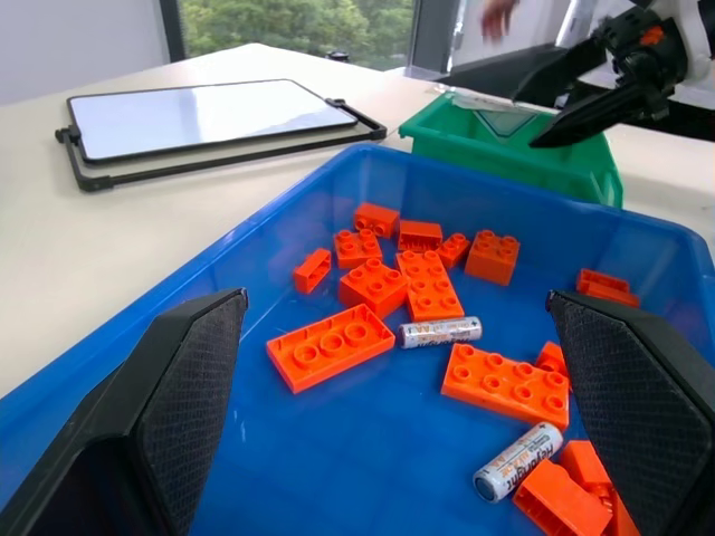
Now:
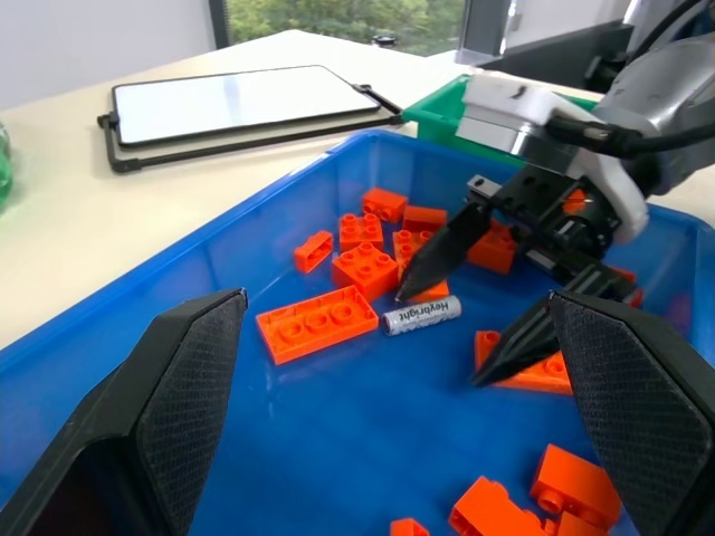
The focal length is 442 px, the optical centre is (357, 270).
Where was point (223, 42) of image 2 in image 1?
[180, 55]
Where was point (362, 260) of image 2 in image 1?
[371, 277]
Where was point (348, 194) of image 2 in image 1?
[341, 210]
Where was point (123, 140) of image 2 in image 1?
[88, 155]
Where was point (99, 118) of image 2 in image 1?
[58, 132]
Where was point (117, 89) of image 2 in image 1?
[73, 101]
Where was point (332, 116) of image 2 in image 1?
[308, 131]
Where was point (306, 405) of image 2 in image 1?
[330, 435]
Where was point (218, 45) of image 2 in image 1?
[173, 57]
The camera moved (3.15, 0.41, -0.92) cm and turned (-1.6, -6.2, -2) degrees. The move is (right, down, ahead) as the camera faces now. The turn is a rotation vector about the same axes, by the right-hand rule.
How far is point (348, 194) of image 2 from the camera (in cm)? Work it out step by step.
In image 1: (341, 210)
Lens distortion: small
Without the rotation = (341, 210) rotated by (1.6, 6.2, 2) degrees = (391, 198)
Disparity in x = 391 - 348 = 43 px
Pixels from centre = 391 - 357 = 34 px
Depth = (focal length · move right - pixels from centre · move ahead) / disparity = (442 · 3.15 - 34 · (-0.92)) / 43 = (1392.3 - (-31.28)) / 43 = 1423.58 / 43 = 33.1 cm
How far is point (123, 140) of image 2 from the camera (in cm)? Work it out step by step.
In image 1: (88, 155)
Lens distortion: small
Without the rotation = (88, 155) rotated by (1.6, 6.2, 2) degrees = (152, 141)
Disparity in x = 152 - 123 = 29 px
Pixels from centre = 152 - 357 = -205 px
Depth = (focal length · move right - pixels from centre · move ahead) / disparity = (442 · 3.15 - (-205) · (-0.92)) / 29 = (1392.3 - 188.6) / 29 = 1203.7 / 29 = 41.5 cm
